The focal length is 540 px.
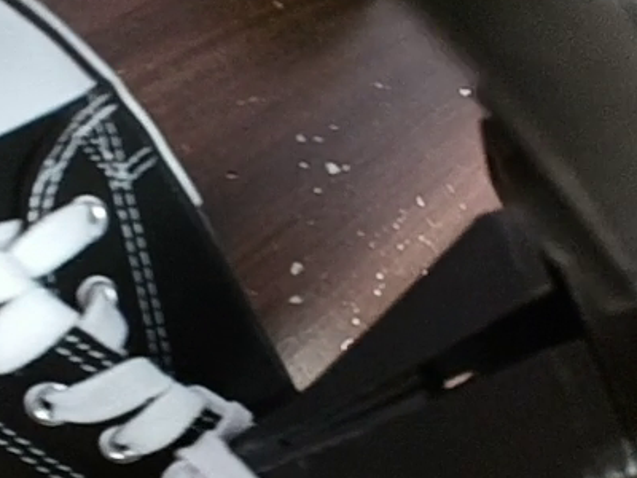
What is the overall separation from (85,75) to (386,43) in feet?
0.484

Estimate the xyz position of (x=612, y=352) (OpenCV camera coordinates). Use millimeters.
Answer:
(37, 13, 59)

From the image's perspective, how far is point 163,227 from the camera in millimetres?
114

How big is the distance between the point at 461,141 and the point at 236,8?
0.118m

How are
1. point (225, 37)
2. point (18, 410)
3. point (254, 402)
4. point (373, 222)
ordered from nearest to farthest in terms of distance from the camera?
1. point (18, 410)
2. point (254, 402)
3. point (225, 37)
4. point (373, 222)

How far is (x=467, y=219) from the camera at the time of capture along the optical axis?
0.229m

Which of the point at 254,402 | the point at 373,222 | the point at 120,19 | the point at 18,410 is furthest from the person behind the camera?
the point at 373,222

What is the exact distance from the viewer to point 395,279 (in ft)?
0.636

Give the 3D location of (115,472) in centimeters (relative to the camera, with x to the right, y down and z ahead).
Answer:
(-4.0, 4.4, 9.2)

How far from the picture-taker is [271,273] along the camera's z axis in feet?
0.532

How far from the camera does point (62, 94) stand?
0.099 meters

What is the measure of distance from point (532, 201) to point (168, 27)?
0.418 feet

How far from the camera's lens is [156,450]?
94 millimetres

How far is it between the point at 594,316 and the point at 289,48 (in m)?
0.153

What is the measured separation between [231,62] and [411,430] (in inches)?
5.36

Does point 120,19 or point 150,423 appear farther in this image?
point 120,19

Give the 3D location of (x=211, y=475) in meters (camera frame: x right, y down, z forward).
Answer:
(-0.019, 0.042, 0.088)

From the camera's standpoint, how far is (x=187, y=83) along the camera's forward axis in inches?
6.20

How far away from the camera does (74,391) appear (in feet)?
0.278

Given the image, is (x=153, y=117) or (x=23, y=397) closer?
(x=23, y=397)

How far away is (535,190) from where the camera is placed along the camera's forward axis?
80mm

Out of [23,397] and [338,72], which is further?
[338,72]
